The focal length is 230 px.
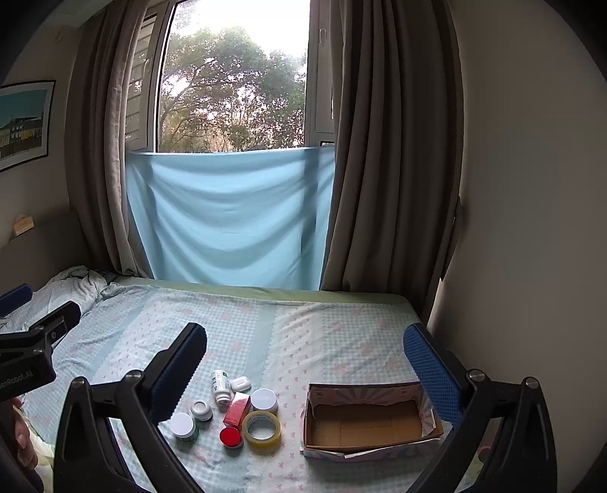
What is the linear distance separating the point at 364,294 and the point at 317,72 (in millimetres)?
1089

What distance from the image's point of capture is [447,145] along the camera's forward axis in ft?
2.411

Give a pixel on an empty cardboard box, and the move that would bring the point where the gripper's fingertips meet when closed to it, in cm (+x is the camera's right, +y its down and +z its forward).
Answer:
[366,421], offset (16.3, 38.8, 36.1)

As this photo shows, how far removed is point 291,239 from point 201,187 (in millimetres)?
556

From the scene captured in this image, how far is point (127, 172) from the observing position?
1008mm

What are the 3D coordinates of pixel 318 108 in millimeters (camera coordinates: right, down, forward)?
(66, -710, 927)

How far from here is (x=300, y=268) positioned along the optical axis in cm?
126.9

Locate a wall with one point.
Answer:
[531, 227]

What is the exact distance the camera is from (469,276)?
754 millimetres

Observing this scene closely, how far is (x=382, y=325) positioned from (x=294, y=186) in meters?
0.742

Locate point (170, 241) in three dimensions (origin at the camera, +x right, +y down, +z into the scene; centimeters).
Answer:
(-79.3, -10.7, 122.1)

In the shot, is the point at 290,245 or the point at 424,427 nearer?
the point at 424,427

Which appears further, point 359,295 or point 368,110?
point 359,295

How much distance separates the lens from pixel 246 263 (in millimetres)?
1262

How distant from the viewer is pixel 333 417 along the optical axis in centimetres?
50.6

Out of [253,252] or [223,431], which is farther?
[253,252]

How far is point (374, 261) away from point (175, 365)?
102.1 cm

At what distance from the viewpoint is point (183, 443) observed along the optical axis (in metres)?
0.392

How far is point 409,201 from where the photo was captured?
0.896 metres
